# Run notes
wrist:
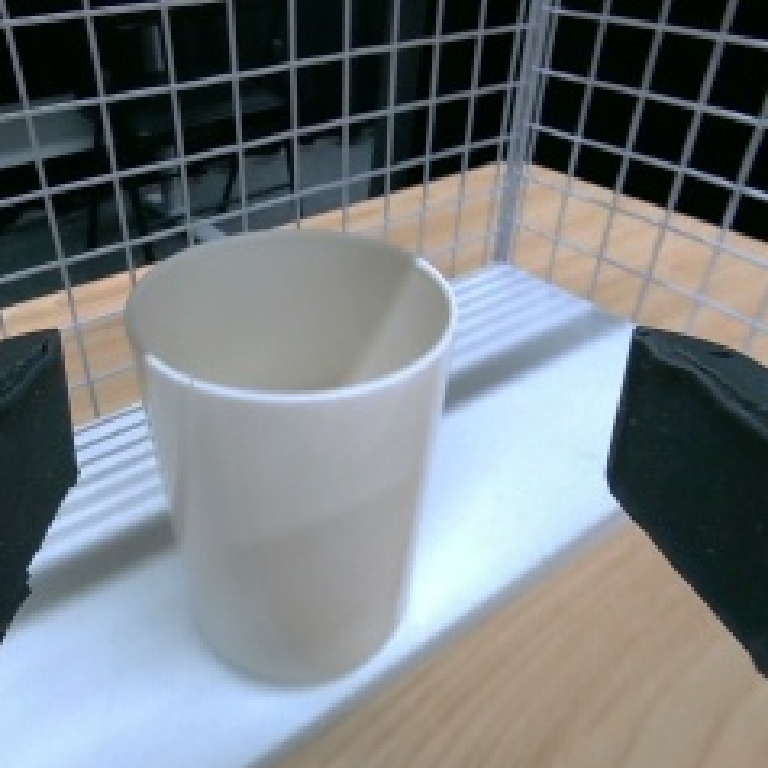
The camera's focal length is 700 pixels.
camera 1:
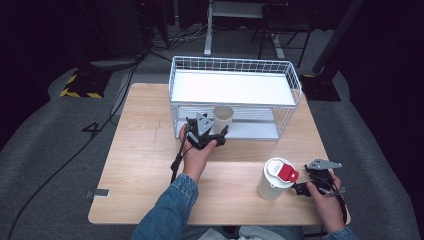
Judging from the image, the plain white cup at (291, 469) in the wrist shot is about 114 mm long.
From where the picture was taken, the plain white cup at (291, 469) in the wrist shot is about 136 mm away.
